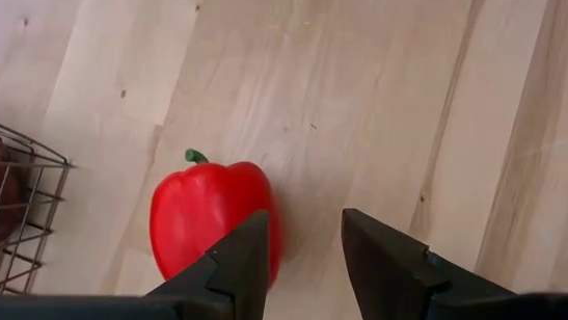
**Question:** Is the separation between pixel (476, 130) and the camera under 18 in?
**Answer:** Yes.

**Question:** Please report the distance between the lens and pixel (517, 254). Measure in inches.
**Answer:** 8.8 in.

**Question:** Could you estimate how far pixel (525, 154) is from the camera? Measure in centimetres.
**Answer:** 23.0 cm.

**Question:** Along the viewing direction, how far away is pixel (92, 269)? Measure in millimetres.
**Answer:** 239 mm.

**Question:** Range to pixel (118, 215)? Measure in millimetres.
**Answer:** 242 mm.

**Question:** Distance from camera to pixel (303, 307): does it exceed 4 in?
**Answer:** Yes.

